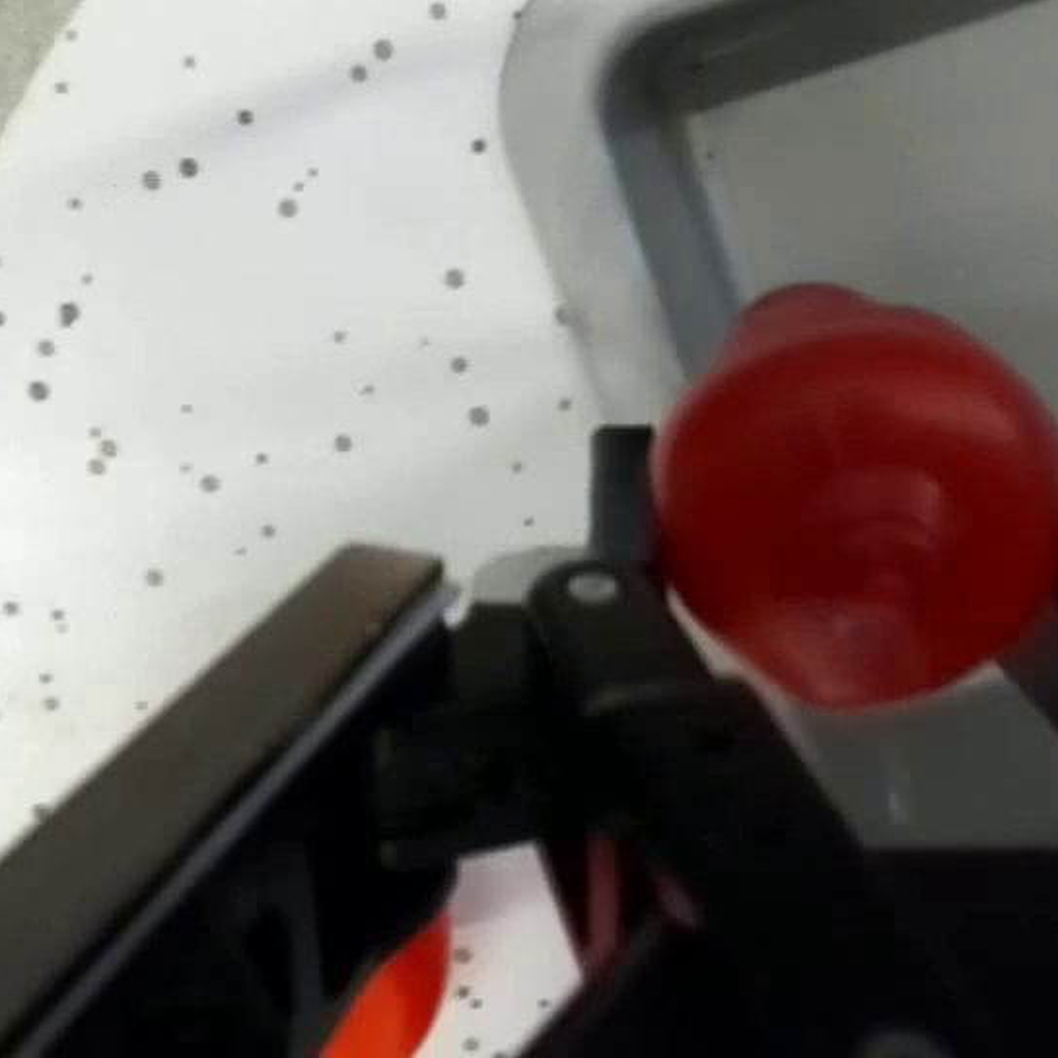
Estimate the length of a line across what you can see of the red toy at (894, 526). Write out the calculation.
Physical size ≈ 3.8 cm
Endpoints: (697, 389), (1033, 622)
Size in pixels = √((1033 − 697)² + (622 − 389)²) = 409 px
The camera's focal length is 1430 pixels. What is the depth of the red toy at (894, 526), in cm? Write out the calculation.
Depth = focal length × physical size ÷ size in pixels = 1430 × 3.8 ÷ 409 = 13.3 cm
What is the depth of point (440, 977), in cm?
25.6
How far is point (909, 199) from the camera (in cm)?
27.4
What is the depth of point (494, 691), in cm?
11.8
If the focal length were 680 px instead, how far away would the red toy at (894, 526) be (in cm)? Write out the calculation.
Depth = focal length × physical size ÷ size in pixels = 680 × 3.8 ÷ 409 = 6.3 cm
